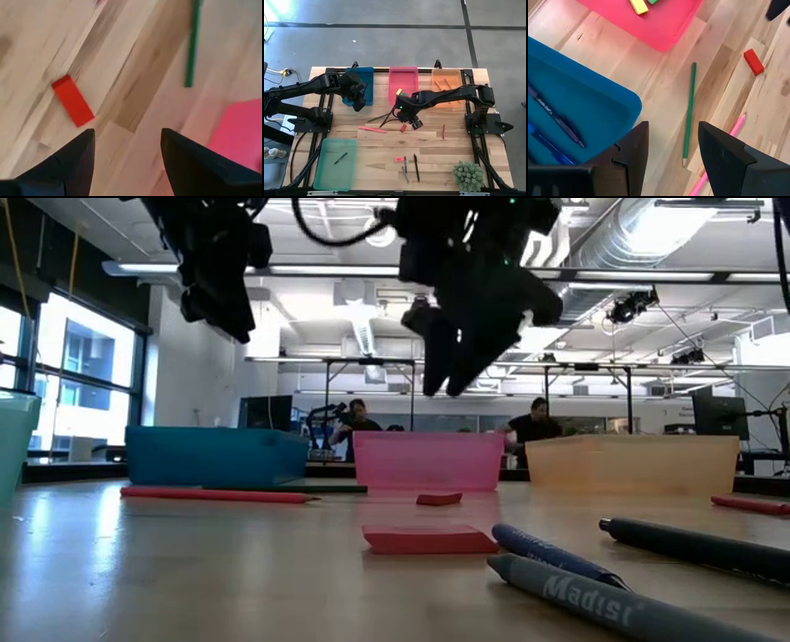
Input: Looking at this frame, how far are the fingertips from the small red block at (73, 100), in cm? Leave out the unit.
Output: 10.2
